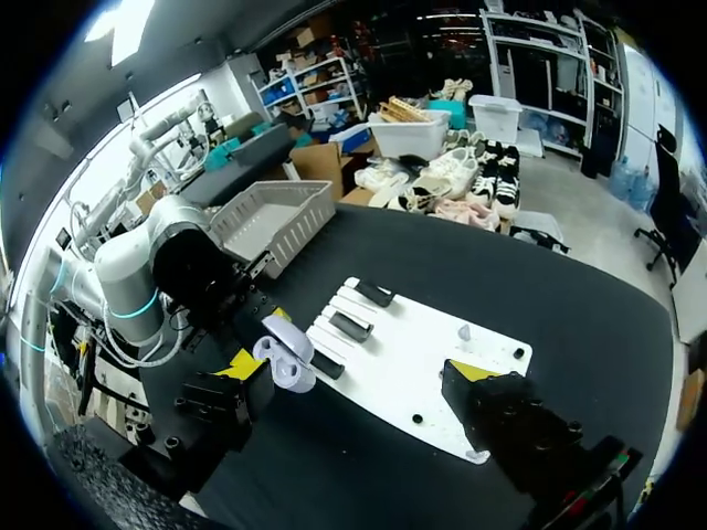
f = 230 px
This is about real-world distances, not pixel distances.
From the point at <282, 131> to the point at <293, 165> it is 34 cm.
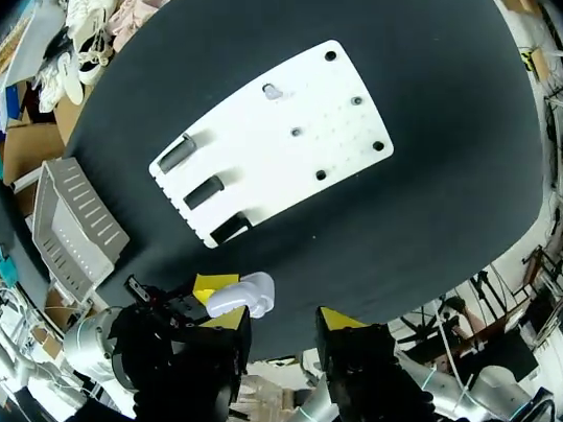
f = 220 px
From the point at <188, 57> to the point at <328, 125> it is 20 cm.
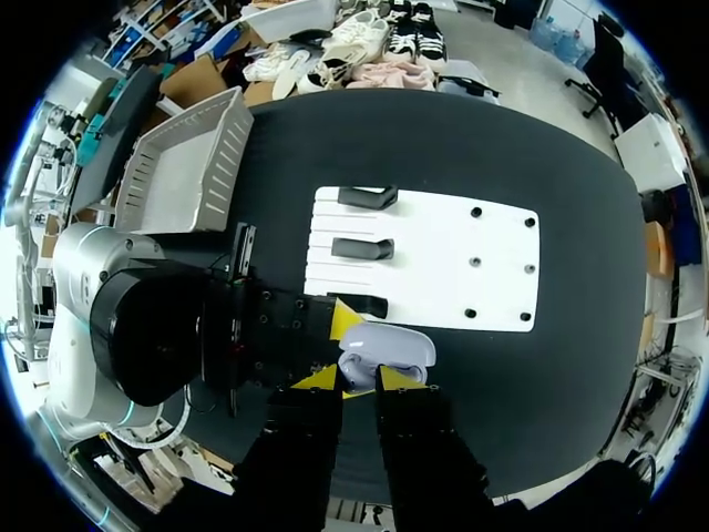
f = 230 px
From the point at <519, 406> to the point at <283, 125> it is 57 cm.
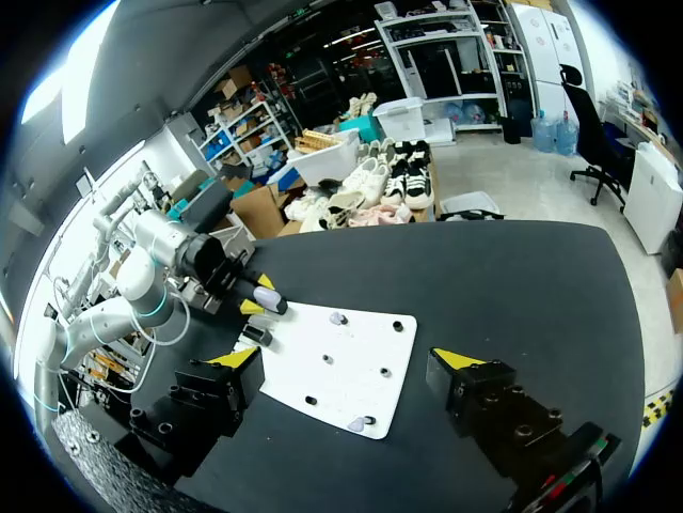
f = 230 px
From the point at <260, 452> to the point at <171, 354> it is 42 cm.
